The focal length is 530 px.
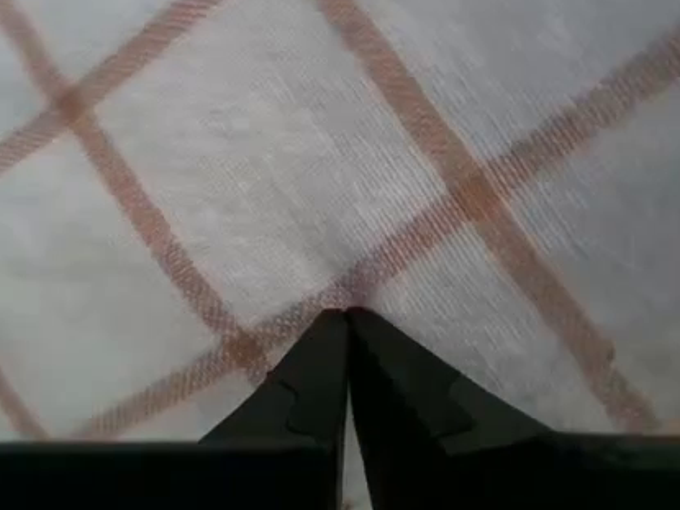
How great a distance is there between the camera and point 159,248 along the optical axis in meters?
0.110

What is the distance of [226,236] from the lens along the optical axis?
0.356ft

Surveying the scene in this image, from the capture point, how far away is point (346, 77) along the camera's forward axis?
0.102 metres

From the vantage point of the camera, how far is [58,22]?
0.347 feet

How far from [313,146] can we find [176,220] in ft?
0.108

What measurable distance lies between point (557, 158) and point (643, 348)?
3.9cm

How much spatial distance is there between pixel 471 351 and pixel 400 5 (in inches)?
2.67

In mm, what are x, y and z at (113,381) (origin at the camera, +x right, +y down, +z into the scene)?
(-51, 28, 116)

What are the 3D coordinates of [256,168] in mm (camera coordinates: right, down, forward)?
(-17, -18, 106)

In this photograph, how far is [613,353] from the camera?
0.105 meters

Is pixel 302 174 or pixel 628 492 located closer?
pixel 628 492

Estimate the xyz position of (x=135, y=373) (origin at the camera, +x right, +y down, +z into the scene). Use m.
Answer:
(-0.046, 0.026, 0.115)

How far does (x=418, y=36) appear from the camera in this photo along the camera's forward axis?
10.0 cm

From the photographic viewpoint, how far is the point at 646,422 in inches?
4.15

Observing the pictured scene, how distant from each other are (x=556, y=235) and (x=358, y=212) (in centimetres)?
3.7

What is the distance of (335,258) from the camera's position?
0.107m

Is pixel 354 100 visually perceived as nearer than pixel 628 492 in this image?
No

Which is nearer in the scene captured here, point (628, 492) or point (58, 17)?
point (628, 492)

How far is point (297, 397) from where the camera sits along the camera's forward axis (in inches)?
2.62

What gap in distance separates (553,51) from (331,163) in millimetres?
45

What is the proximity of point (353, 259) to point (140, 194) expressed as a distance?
0.047 metres
